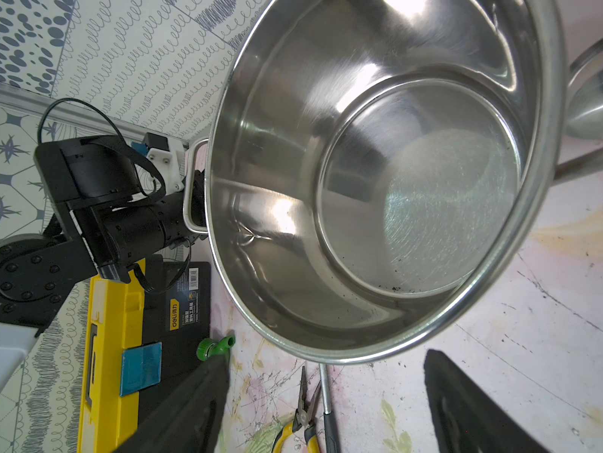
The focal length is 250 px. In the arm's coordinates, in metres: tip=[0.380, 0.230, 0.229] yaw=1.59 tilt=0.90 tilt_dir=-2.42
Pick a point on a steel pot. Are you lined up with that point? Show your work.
Steel pot: at (380, 173)
Going straight down, the gripper lands at: (378, 341)
Error right in the image ~ -0.073 m
Error up in the image ~ 0.145 m
Image right, in the arm's axes = (cos(yaw), sin(yaw)) = (cos(1.59), sin(1.59)) = (-0.019, 1.000)
Image up, in the arm's axes = (-sin(yaw), cos(yaw)) = (-1.000, -0.019)
Move = error right * image right + error up * image up = -0.073 * (-0.019, 1.000) + 0.145 * (-1.000, -0.019) = (-0.144, -0.076) m
Goal = tip + move = (0.380, 0.230) + (-0.144, -0.076) = (0.236, 0.154) m
Distance to move = sqrt((-0.144)**2 + (-0.076)**2) = 0.163 m
Lined up (within 0.02 m)? 0.163 >= 0.02, so no
